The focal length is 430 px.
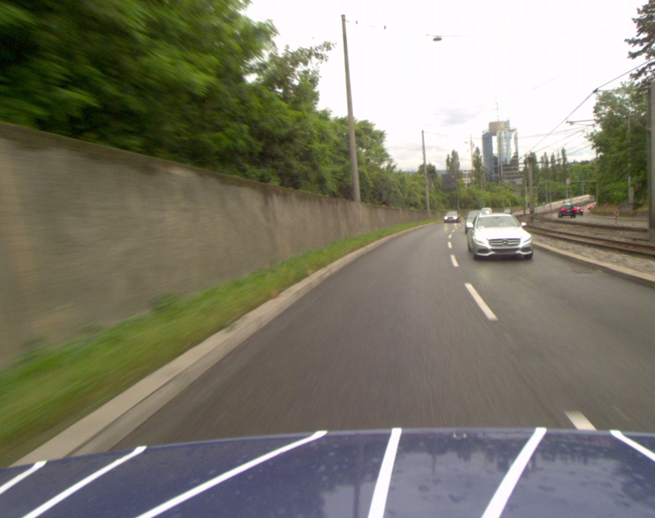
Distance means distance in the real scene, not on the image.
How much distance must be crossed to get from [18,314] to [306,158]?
52.9 ft

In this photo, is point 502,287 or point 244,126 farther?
point 244,126

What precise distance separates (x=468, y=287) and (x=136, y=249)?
6.13 metres

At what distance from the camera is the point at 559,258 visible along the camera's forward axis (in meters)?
12.2

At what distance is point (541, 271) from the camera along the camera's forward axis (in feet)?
33.4

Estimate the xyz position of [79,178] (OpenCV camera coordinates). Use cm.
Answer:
(-282, -97, 547)

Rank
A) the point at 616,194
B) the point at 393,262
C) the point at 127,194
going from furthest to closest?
the point at 616,194
the point at 393,262
the point at 127,194

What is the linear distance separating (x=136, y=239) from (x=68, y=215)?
3.68ft

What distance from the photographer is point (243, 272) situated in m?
9.57

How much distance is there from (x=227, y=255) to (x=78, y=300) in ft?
12.3

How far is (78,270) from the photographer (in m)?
5.31

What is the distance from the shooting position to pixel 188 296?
7354 millimetres

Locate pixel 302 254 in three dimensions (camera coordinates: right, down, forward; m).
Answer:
(-0.64, -0.19, 13.80)

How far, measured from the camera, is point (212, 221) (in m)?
8.53

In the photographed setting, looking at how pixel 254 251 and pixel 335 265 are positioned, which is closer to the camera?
pixel 254 251

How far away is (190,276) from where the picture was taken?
7.54 metres

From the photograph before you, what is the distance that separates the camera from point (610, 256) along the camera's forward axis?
37.9 feet

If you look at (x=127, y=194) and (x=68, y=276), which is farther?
(x=127, y=194)

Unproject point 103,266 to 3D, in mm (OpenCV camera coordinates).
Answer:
(-2608, 59, 5694)

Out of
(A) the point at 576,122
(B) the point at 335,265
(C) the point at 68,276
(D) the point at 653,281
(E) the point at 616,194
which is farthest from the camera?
(E) the point at 616,194

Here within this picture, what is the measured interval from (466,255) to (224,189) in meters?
9.11

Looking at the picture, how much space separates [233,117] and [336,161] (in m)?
11.6

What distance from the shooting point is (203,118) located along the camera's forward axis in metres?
11.6
